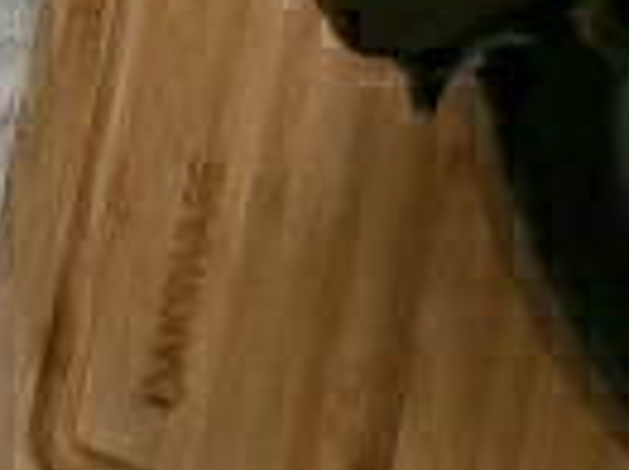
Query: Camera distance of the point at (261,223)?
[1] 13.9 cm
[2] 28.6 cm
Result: 2
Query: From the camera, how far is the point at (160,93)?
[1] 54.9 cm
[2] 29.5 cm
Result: 2
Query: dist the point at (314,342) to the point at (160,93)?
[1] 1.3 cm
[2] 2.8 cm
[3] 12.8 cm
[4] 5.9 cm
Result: 4
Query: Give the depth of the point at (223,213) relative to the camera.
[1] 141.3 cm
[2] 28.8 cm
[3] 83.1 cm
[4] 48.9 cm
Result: 2
